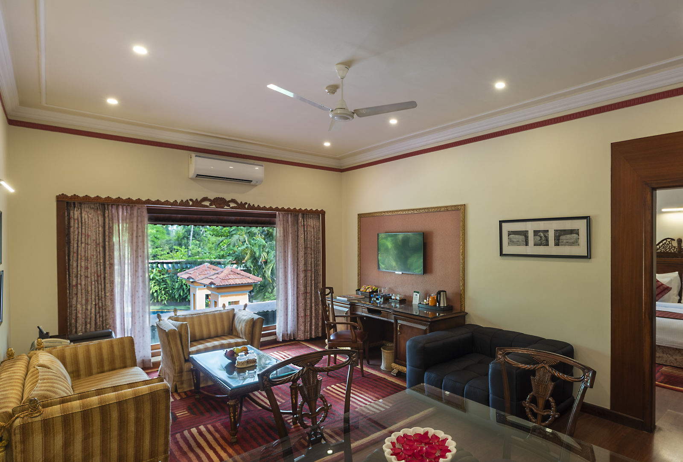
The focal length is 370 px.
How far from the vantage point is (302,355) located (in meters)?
2.00

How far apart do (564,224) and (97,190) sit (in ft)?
16.9

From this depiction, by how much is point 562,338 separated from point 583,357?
235 millimetres

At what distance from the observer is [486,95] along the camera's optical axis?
3.70m

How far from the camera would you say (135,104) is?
3.92m

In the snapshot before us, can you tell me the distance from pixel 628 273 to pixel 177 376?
453 cm

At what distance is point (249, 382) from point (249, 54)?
2694mm

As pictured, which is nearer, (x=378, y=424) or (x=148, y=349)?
(x=378, y=424)

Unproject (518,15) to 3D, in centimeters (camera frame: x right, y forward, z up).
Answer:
(113, 240, 138)

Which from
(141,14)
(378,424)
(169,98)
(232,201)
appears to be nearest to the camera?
(378,424)

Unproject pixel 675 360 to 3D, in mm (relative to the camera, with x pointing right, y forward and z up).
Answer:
(4164, 4668, -1618)

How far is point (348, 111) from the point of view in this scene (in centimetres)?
309

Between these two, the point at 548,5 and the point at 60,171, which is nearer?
the point at 548,5

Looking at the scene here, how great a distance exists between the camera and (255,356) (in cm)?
380

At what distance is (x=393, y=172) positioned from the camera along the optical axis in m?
5.61

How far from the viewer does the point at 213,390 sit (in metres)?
4.09

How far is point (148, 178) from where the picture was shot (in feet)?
15.6

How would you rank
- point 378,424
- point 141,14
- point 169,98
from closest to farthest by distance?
1. point 378,424
2. point 141,14
3. point 169,98

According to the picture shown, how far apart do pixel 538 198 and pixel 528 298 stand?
1.06m

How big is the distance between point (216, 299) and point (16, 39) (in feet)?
13.1

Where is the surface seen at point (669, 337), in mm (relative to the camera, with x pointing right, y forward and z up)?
(4071, 4641, -1323)

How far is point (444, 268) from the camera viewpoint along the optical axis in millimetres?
4883

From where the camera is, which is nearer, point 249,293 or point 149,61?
point 149,61
